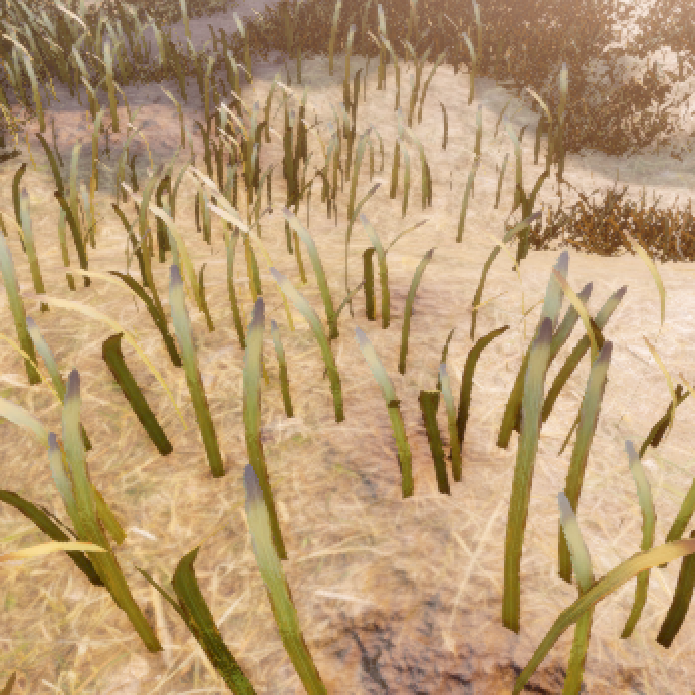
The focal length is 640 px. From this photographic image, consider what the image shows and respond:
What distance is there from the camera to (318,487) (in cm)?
303

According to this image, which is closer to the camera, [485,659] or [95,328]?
[485,659]

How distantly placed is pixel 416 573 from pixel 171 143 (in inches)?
306

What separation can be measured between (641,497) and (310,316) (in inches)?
65.1

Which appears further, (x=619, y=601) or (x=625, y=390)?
(x=625, y=390)

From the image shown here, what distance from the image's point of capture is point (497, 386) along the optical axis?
362cm

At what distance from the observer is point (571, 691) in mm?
1806

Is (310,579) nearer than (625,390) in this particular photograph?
Yes

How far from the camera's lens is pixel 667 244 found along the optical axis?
6.24 m

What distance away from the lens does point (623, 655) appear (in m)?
2.11

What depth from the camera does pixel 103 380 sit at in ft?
13.3

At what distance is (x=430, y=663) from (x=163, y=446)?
6.01ft

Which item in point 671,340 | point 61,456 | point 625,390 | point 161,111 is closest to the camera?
point 61,456

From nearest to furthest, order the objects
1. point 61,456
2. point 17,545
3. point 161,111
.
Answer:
point 61,456, point 17,545, point 161,111

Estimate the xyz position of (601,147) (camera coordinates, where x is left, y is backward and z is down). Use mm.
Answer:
(-3381, -8429, -2617)

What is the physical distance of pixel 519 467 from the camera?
6.47 feet

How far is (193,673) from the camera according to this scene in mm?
2332

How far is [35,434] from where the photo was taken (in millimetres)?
2667

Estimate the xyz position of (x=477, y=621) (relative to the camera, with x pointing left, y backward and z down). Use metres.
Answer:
(-0.47, -2.24, 0.99)

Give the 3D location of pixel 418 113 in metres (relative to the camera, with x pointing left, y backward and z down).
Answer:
(-1.08, -9.50, -3.38)

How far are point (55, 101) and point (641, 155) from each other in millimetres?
8094

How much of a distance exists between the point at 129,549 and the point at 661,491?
8.32 feet

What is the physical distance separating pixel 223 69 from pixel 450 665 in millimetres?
10297
